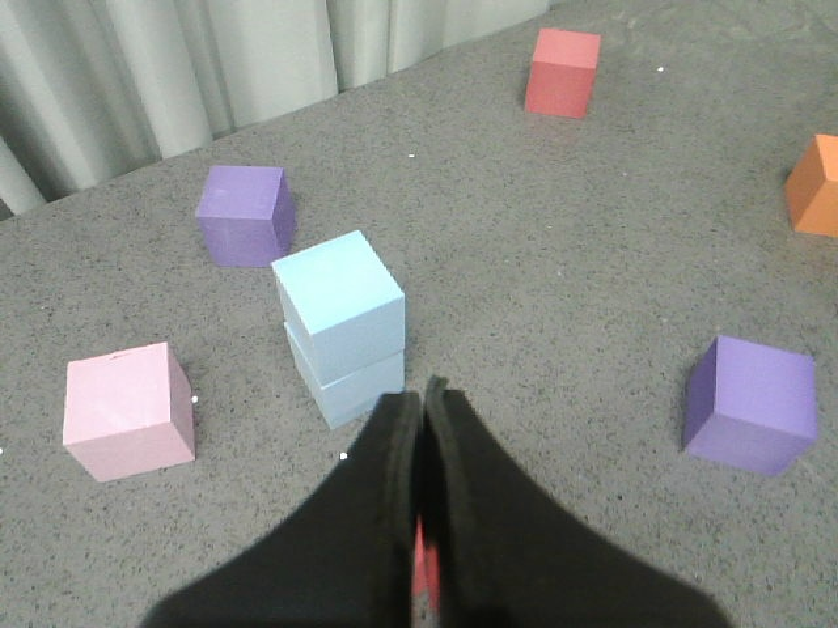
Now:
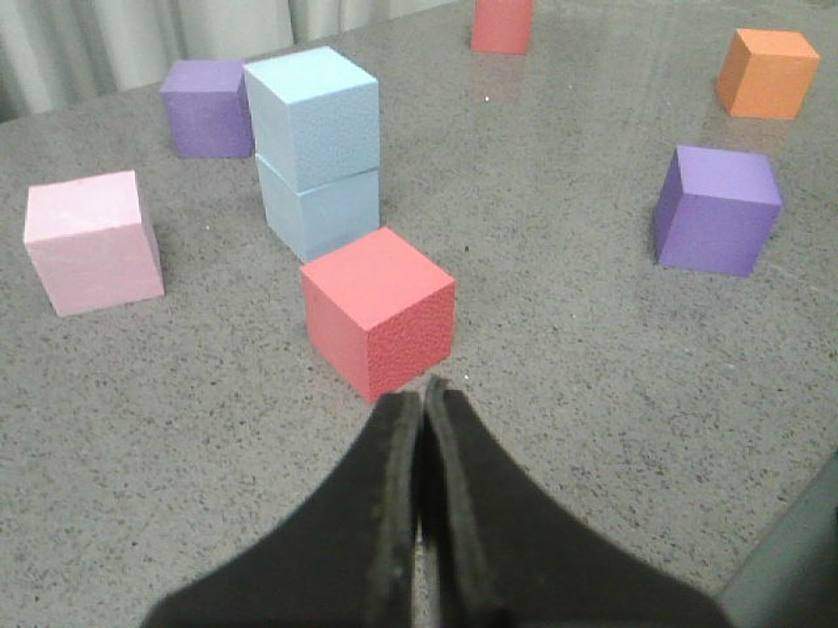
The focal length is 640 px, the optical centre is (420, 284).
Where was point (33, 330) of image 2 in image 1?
[76, 497]
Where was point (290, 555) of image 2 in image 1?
on the gripper
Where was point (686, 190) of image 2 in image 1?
[718, 406]
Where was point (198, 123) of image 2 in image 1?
[233, 242]
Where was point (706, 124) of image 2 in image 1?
[765, 243]
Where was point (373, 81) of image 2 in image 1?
[399, 298]
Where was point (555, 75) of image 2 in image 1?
[610, 154]
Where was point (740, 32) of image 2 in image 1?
[820, 139]
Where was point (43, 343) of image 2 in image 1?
[85, 514]
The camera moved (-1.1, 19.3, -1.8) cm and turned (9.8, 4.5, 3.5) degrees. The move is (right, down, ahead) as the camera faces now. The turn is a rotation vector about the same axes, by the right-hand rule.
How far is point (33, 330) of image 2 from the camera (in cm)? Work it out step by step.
Same point in image 1: (76, 497)
Lens distortion: small
Corrected for the turn = (76, 497) rotated by (-9.8, -4.5, -3.5) degrees = (-5, 668)
Shift in y = 668 - 330 = 338 px
Pixels from centre = 668 - 284 = 384 px
Depth = (focal length * move down - pixels from centre * move ahead) / shift = (640 * 19.3 - 384 * (-1.8)) / 338 = (12352 - (-691.2)) / 338 = 13043.2 / 338 = 38.6 cm
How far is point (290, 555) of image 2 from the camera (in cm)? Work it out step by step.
Same point in image 1: it moves with the camera, so can't triangulate
Depth by eye: about 6.5 cm
